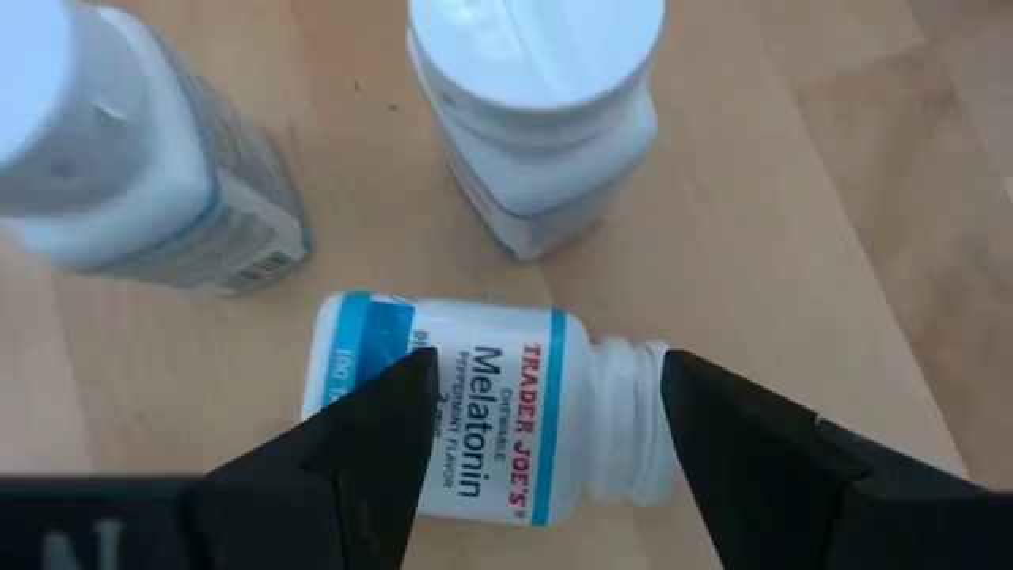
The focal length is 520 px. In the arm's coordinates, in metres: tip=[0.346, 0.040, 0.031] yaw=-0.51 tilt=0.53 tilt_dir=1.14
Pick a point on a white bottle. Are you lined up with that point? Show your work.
White bottle: pixel (474, 420)
Spot straight below the gripper: (555, 372)
Offset right in the picture ≈ -0.017 m
Offset up in the picture ≈ -0.010 m
Picture right, in the arm's axes = (cos(yaw), sin(yaw)) = (cos(-0.51), sin(-0.51)) = (0.873, -0.488)
Picture up, in the arm's axes = (-sin(yaw), cos(yaw)) = (0.488, 0.873)
Move = offset right · picture right + offset up · picture up = -0.017 · (0.873, -0.488) + (-0.010) · (0.488, 0.873) = (-0.020, 0.000) m
New position = tip + move = (0.346, 0.040) + (-0.020, 0.000) = (0.326, 0.040) m
Distance to move = √((-0.020)² + 0.000²) = 0.02000 m
Lined up (within 0.02 m)? 0.02000 ≥ 0.02, so no
